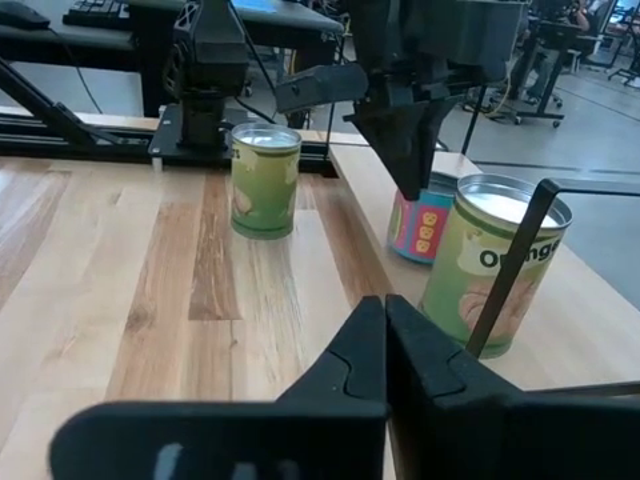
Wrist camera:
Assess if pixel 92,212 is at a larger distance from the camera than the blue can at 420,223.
Yes
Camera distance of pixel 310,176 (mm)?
About 594 millimetres.
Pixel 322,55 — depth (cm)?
Pixel 322,55 sits about 100.1 centimetres away.
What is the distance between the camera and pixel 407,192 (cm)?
Maybe 32.8 centimetres.
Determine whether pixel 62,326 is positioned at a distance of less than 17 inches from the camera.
Yes
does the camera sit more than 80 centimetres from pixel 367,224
No
